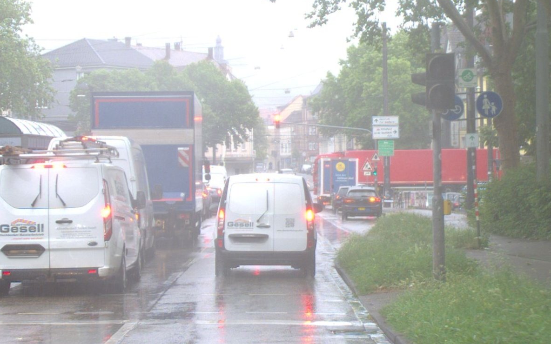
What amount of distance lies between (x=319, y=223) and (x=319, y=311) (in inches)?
58.0

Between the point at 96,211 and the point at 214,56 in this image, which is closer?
the point at 96,211

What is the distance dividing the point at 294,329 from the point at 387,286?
392 centimetres

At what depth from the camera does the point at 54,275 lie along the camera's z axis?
22865 millimetres

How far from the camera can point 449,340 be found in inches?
585

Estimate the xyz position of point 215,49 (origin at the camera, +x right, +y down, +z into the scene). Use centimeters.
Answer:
(-149, -301, 3933)

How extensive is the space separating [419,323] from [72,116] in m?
23.6

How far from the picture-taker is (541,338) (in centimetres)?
1216

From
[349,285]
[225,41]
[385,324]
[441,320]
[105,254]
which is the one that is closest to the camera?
[441,320]

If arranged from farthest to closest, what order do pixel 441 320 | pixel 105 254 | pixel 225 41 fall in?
pixel 225 41, pixel 105 254, pixel 441 320

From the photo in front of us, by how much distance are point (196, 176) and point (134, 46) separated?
11.5ft

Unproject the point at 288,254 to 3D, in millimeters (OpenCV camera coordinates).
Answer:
(219, 1391, 26875)

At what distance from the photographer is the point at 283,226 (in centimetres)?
2686

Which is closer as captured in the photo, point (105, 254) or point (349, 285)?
point (105, 254)

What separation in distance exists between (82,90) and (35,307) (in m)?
17.1

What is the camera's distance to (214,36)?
39283 mm

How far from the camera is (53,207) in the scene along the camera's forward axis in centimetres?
2284

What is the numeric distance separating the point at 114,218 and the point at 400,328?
637 centimetres

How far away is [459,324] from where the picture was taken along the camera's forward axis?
15.4 metres

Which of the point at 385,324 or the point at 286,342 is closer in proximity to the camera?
the point at 385,324

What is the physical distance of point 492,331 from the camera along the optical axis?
46.7ft

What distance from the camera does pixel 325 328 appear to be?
26.9 meters

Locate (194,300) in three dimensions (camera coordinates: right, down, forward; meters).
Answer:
(-1.99, 3.14, 39.23)
